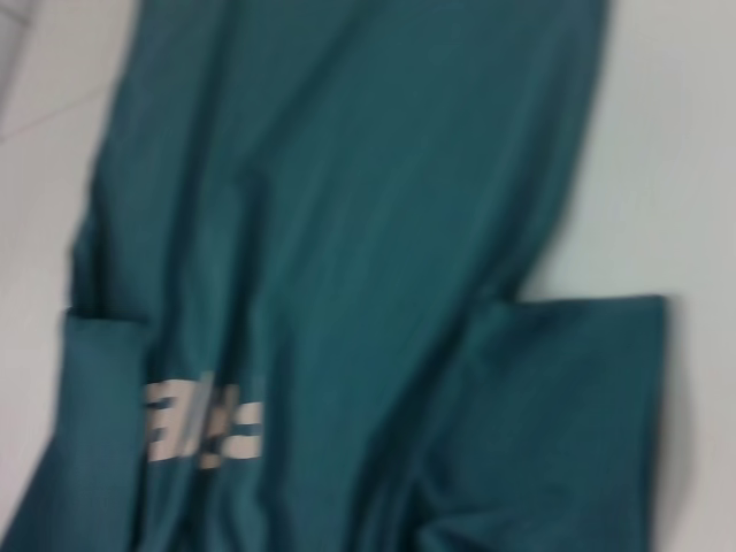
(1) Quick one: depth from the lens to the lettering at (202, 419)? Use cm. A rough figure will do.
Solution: 43 centimeters.
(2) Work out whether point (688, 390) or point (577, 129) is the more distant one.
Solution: Point (577, 129).
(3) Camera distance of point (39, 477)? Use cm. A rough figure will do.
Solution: 53 centimeters.
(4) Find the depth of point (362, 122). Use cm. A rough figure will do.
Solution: 43 centimeters.
